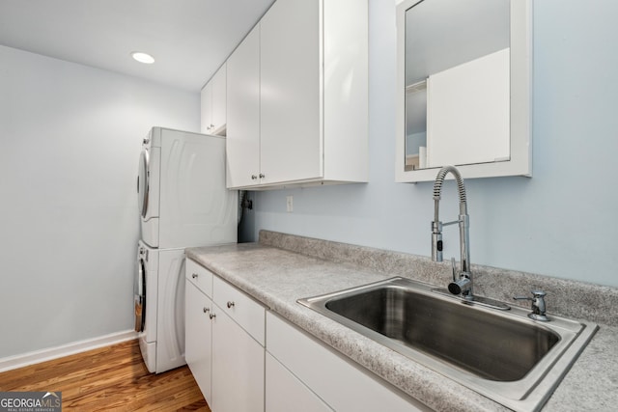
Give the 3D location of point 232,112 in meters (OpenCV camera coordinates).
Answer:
(-0.57, -0.69, 2.07)

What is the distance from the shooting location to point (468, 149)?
3.34 ft

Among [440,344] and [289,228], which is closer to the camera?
[440,344]

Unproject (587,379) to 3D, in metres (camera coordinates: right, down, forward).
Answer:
(0.51, 0.32, 0.52)

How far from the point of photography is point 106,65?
7.84 feet

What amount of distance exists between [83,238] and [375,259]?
97.6 inches

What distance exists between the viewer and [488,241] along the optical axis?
3.27 feet

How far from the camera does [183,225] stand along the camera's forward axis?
2.07m

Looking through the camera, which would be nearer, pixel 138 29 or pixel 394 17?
pixel 394 17

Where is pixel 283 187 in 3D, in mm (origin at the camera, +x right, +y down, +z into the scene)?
(-184, -132, 2016)

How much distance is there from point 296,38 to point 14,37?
7.10ft

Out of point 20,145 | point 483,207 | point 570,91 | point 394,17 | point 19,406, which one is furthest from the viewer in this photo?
point 20,145

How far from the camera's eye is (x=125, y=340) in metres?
2.51

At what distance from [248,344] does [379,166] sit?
99 cm

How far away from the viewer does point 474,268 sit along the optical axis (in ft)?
3.26

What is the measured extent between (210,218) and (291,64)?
1322mm

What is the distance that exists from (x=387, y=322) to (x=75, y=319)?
263 centimetres

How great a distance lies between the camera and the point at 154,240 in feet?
6.47

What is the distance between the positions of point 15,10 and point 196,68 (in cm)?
108

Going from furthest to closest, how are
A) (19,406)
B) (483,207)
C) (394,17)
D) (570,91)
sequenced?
(19,406)
(394,17)
(483,207)
(570,91)

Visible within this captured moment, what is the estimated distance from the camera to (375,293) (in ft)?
3.54

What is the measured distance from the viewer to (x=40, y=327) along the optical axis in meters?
2.22

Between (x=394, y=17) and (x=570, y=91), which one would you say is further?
(x=394, y=17)
